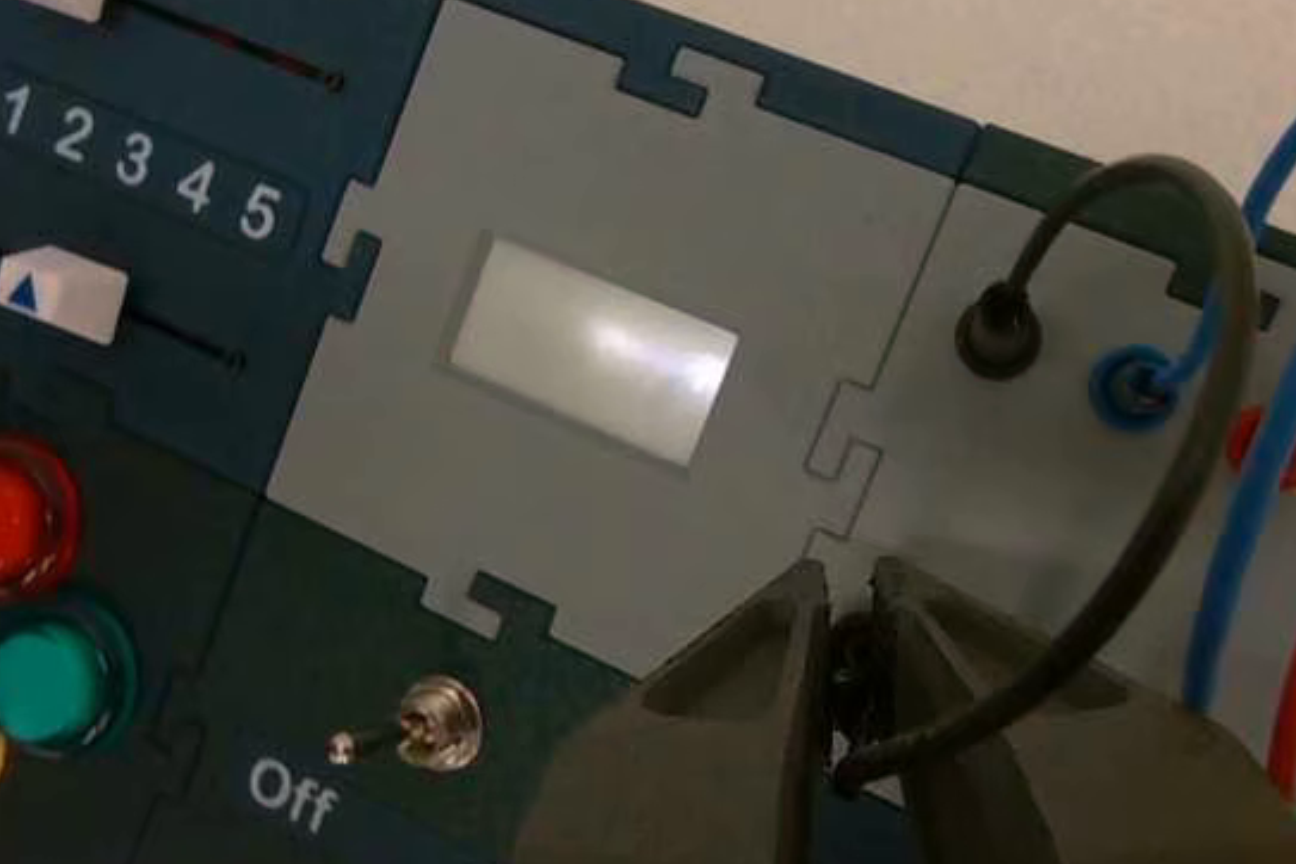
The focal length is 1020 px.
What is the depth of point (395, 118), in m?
0.183
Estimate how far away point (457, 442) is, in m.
0.182
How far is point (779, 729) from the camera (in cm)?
8.5
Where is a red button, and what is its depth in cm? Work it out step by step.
Position in the image: (3, 502)
Opposite edges: (2, 437), (2, 597)
Apparent size = 597 - 437 = 160 px
Actual size ≈ 3.1 cm
Depth = focal length · actual size / apparent size = 1020 · 3.1 / 160 = 19.8 cm
